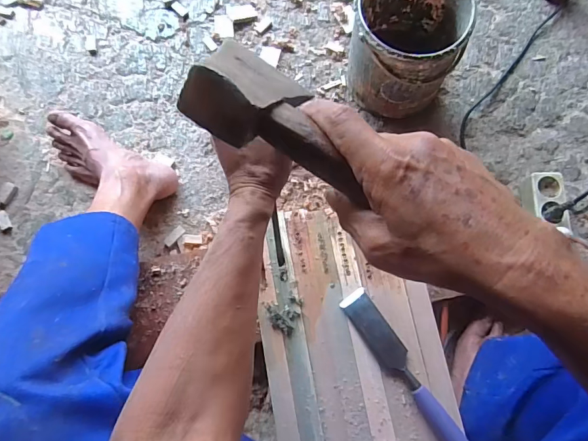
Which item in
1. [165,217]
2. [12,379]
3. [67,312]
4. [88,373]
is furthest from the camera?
[165,217]

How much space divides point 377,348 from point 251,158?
0.301 meters

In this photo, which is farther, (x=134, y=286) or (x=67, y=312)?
(x=134, y=286)

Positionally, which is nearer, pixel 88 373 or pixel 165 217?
pixel 88 373

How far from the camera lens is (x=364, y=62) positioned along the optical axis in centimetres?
63.1

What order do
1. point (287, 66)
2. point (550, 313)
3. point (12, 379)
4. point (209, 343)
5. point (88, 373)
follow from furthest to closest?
point (287, 66) > point (88, 373) > point (12, 379) > point (209, 343) > point (550, 313)

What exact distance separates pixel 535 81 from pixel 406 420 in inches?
25.73

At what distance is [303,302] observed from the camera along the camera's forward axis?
1.735 ft

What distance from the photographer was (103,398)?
1.123ft

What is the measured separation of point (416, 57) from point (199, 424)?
0.525 metres

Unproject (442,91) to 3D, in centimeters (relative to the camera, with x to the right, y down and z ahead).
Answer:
(28.4, -24.7, 74.4)

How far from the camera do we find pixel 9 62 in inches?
30.01

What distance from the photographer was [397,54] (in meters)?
0.560

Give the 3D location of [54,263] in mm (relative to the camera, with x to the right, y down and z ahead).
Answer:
(-265, 47, 449)

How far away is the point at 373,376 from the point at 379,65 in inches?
17.45

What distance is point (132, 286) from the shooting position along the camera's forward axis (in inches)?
19.68

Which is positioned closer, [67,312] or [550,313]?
[550,313]

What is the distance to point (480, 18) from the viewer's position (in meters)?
0.778

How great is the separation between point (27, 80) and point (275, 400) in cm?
73.1

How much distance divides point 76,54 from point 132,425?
0.755 meters

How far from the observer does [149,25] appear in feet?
2.579

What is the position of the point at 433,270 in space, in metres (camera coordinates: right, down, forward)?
(0.075, 0.027, 0.212)

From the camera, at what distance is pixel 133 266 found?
52.4 centimetres
